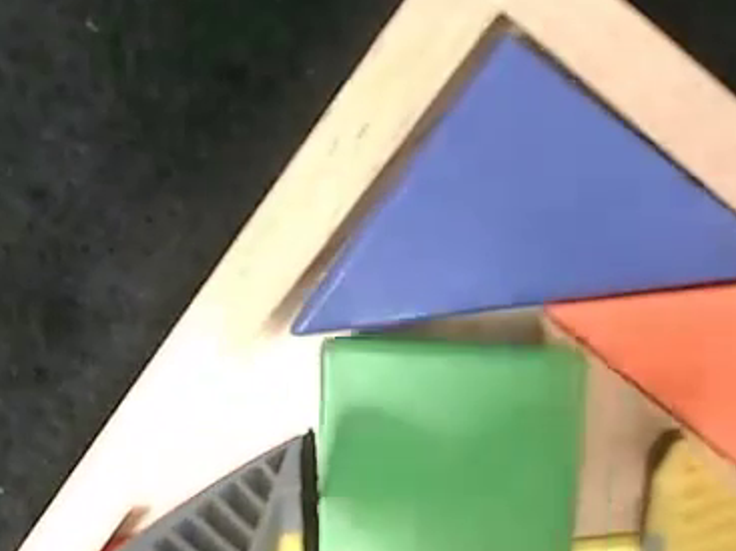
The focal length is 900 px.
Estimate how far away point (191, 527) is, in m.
0.107
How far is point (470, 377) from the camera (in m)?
0.133
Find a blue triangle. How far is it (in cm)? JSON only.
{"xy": [532, 201], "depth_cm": 13.1}
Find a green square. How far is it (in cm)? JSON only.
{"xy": [452, 441], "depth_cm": 13.6}
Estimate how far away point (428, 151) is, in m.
0.130
